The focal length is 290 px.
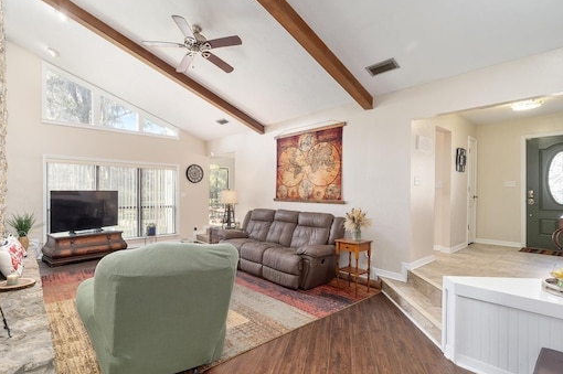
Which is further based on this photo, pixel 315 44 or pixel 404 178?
pixel 404 178

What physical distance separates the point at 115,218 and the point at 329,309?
4.60 m

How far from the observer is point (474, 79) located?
139 inches

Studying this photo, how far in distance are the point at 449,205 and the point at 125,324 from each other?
17.3 ft

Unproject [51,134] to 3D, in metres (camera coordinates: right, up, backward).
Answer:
(-4.53, 1.04, -5.34)

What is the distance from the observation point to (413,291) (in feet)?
12.3

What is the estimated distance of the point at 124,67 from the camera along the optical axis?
16.6 ft

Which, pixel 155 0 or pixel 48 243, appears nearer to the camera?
pixel 155 0

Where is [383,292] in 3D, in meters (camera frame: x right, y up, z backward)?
(1.36, -1.45, -4.08)

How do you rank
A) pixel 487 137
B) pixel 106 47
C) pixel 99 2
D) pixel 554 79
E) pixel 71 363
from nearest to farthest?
pixel 71 363, pixel 554 79, pixel 99 2, pixel 106 47, pixel 487 137

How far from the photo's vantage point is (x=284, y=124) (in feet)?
19.2

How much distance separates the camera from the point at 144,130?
6675 mm

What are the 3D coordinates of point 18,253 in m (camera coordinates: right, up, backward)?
(-2.95, -0.74, -2.98)

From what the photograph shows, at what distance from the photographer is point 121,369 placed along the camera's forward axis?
173 cm

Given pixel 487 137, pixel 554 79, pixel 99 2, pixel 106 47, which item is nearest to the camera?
pixel 554 79

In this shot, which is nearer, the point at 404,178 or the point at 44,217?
the point at 404,178

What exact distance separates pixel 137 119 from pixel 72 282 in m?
4.01

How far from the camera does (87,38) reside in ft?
14.6

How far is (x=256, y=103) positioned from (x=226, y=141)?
84.6 inches

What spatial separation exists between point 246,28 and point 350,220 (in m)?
2.82

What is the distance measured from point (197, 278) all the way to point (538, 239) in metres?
6.29

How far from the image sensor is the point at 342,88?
438cm

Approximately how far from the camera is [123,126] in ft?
20.9
